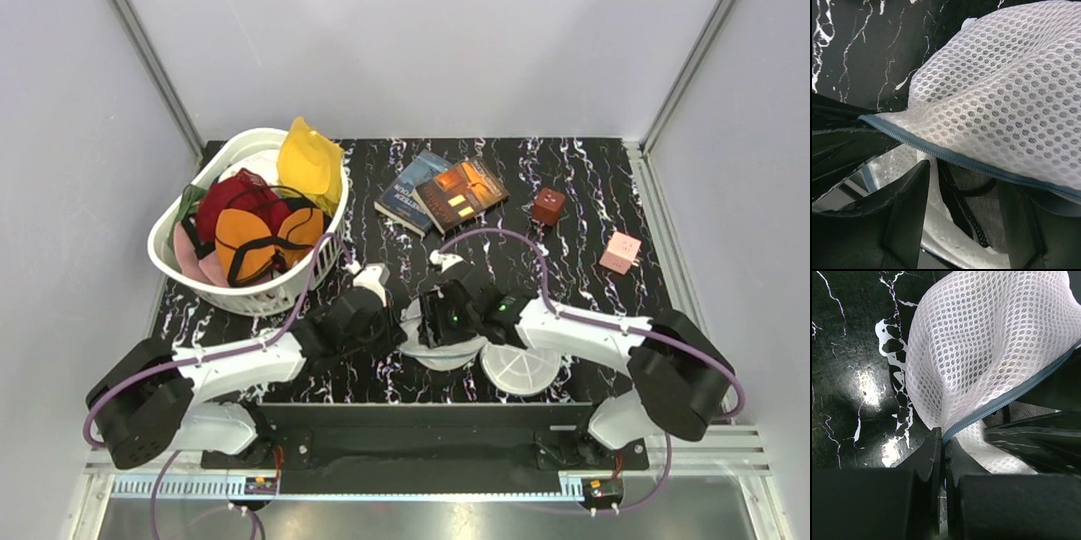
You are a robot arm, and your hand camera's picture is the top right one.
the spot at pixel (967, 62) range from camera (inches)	4.9
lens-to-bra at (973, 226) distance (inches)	6.1
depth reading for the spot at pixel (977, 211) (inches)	6.2
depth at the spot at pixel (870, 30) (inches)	8.4
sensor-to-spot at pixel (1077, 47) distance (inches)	3.6
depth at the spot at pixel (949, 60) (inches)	5.0
